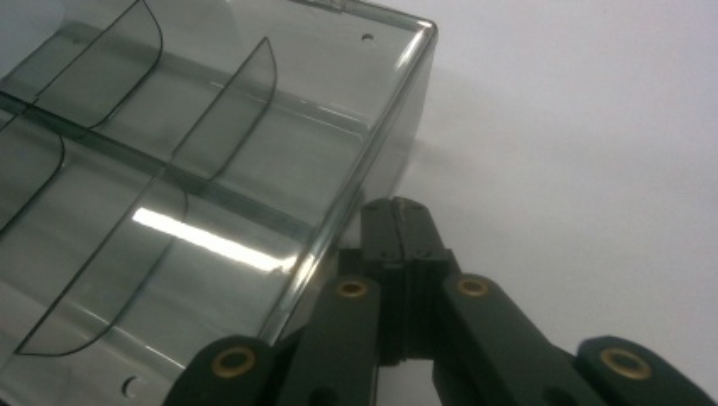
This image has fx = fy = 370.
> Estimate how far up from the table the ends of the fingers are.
1.6 cm
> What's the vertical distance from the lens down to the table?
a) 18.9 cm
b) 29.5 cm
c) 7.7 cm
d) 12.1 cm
d) 12.1 cm
